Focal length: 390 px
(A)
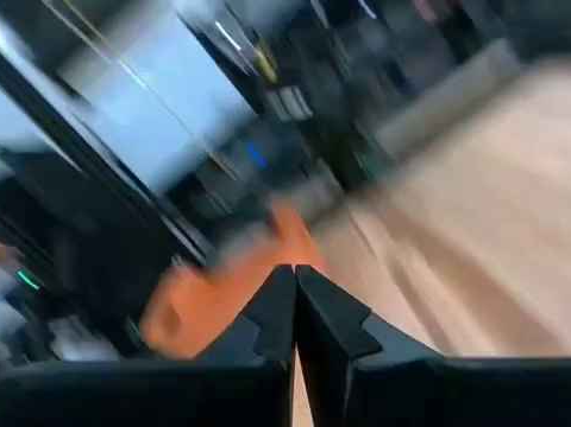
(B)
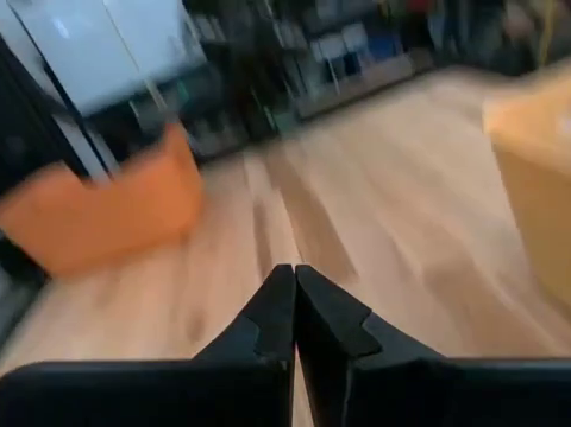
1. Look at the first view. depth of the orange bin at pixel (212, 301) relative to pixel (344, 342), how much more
0.433 metres
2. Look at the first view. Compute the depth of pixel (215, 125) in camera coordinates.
3.265 metres
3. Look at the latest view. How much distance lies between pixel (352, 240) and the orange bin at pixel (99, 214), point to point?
0.318 metres
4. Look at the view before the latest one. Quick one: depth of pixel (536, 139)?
0.520 metres
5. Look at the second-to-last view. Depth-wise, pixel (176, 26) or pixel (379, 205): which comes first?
pixel (379, 205)
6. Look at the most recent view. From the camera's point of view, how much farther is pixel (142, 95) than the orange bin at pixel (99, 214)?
2.658 metres
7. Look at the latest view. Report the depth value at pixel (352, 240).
0.381 metres
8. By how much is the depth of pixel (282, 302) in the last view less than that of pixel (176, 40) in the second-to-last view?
2.921 metres
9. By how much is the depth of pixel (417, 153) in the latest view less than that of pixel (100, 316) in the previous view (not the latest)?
0.384 metres
